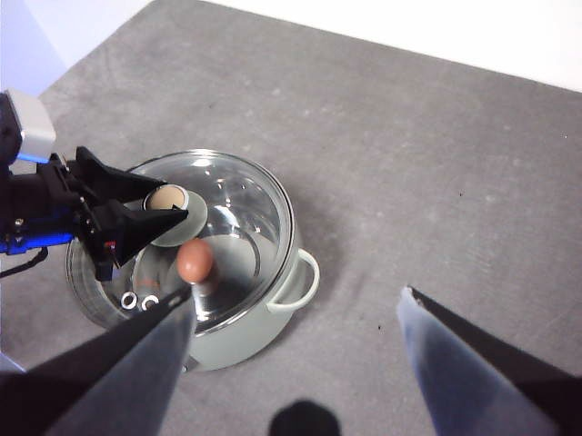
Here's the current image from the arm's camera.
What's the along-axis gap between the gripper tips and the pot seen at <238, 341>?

23.6 cm

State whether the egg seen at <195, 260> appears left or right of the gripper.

left

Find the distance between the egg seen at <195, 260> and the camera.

48.3 cm

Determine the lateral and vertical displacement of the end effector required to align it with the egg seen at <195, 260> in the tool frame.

12.0 cm to the left, 15.0 cm down

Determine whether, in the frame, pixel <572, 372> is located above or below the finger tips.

below

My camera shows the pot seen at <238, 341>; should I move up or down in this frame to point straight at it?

down

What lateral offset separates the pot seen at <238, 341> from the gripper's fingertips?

6.1 cm to the left

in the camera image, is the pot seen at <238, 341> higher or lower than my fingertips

lower

